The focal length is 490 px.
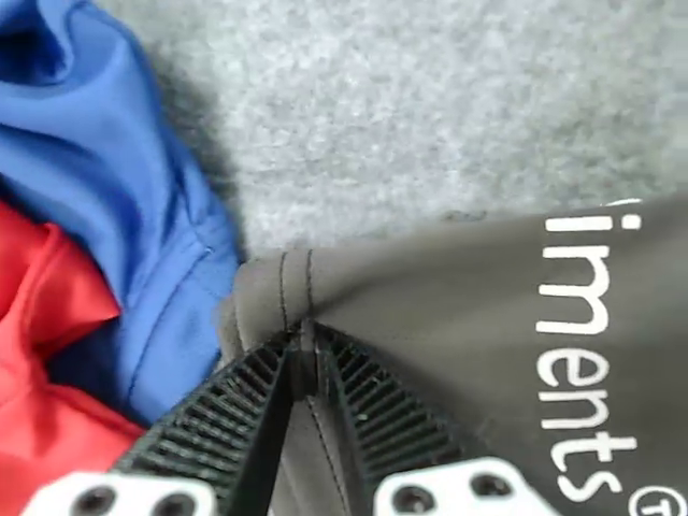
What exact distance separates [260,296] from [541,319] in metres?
0.063

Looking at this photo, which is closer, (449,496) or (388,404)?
(449,496)

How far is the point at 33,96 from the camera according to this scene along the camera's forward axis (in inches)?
4.12

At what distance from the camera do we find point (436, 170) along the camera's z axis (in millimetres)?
113

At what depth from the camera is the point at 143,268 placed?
0.120 metres

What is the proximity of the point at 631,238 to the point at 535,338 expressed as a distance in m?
0.029

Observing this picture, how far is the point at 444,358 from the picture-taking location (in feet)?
0.373

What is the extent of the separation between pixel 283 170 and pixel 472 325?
58 millimetres

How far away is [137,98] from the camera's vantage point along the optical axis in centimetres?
10.1

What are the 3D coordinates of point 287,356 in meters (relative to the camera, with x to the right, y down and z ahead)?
(-0.010, 0.023, 0.110)

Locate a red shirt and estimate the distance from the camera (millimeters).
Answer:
(43, 356), 119 millimeters

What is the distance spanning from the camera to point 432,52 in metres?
0.109

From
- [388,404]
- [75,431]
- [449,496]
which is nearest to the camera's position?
[449,496]

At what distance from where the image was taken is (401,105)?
112mm

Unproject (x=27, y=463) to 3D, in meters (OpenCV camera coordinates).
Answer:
(-0.076, 0.052, 0.122)

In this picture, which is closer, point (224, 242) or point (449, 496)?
point (449, 496)

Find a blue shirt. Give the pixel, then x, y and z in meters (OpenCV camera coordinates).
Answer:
(119,161), at (-0.049, -0.021, 0.114)

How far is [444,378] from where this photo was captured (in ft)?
0.376
